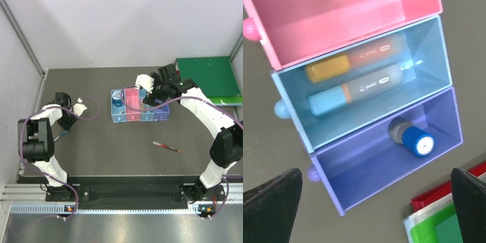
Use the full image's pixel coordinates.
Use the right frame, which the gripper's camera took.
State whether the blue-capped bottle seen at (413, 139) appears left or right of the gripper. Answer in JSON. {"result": "right"}
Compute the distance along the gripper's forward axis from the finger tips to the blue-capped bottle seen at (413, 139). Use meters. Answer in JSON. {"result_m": 0.107}
